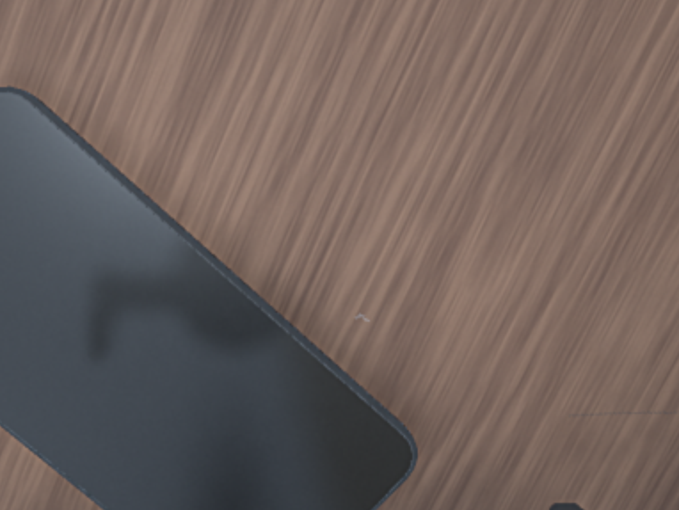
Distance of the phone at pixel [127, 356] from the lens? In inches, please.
From the viewpoint of this photo, the phone at pixel [127, 356] is 8.8in away.

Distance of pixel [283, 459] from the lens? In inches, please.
From the viewpoint of this photo, pixel [283, 459] is 9.2in away.

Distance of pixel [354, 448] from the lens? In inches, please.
From the viewpoint of this photo, pixel [354, 448] is 9.3in away.

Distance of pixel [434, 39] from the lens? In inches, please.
From the viewpoint of this photo, pixel [434, 39] is 9.2in away.

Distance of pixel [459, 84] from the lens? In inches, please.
From the viewpoint of this photo, pixel [459, 84] is 9.3in away.

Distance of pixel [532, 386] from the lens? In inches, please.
From the viewpoint of this photo, pixel [532, 386] is 9.8in away.

